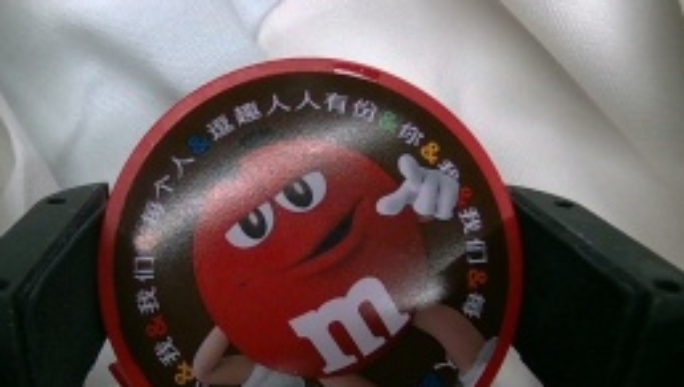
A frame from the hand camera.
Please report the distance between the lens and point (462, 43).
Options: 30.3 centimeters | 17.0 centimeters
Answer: 17.0 centimeters
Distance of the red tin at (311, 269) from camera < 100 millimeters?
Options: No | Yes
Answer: Yes
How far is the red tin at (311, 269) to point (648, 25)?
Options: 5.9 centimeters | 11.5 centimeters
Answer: 11.5 centimeters
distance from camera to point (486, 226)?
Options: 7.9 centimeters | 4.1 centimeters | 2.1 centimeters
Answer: 7.9 centimeters
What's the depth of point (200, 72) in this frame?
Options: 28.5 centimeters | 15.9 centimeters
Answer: 15.9 centimeters
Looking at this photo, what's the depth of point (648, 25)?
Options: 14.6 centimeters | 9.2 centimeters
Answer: 14.6 centimeters
